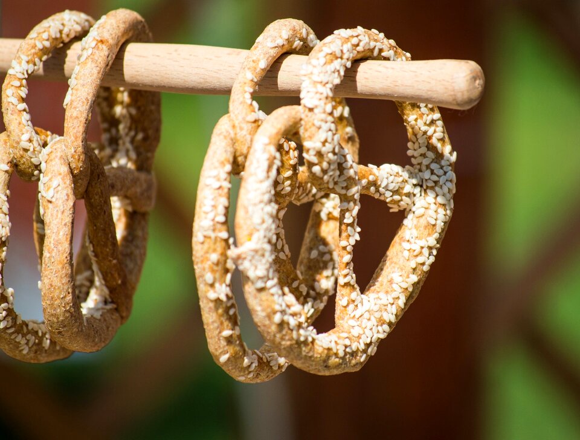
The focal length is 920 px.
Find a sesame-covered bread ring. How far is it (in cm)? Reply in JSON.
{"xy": [286, 191], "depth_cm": 26.5}
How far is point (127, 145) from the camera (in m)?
0.33
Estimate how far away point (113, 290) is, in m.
0.31
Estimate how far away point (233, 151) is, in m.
0.25
